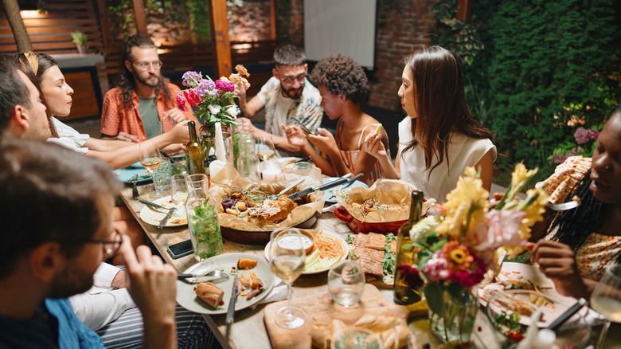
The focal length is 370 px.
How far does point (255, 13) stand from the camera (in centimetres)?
977

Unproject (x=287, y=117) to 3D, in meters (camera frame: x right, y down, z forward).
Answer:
(-0.22, -0.54, 3.55)

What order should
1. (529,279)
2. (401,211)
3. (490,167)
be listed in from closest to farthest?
1. (529,279)
2. (401,211)
3. (490,167)

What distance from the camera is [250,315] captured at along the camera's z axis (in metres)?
1.16

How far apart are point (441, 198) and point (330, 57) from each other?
1.44m

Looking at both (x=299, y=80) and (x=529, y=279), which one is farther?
(x=299, y=80)

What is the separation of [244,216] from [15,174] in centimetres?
98

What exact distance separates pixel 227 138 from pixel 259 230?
76 centimetres

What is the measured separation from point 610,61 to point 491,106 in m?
1.33

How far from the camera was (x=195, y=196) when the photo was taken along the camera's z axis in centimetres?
166

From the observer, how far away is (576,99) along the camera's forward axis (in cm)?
425

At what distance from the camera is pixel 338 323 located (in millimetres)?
1021

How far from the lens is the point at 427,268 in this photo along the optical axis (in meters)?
0.91

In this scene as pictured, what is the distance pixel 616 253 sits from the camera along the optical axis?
48.7 inches

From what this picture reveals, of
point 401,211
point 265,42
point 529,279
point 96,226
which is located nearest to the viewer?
point 96,226

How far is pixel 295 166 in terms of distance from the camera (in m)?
1.99

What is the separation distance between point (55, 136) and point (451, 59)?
2244mm

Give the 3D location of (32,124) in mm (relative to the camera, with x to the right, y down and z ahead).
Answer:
(-1213, -217, 1633)

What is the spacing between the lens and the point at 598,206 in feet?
4.25

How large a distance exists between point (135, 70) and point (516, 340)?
3361mm

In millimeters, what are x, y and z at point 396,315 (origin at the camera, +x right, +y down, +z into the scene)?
(254, 415, 1102)

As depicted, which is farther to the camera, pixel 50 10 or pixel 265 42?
pixel 265 42

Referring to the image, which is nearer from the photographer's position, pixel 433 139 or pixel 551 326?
pixel 551 326
